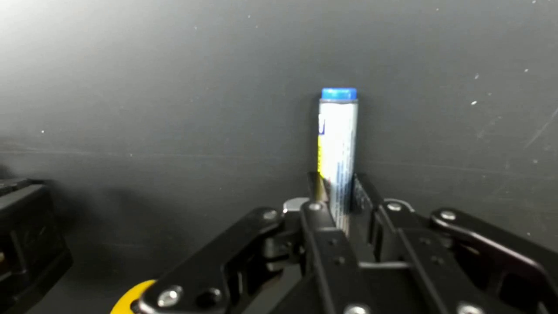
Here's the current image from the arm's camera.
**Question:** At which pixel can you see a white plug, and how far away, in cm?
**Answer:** not visible

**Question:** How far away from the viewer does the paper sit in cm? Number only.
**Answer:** can't see any paper

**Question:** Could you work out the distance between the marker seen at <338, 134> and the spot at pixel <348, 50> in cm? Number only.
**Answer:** 4.5

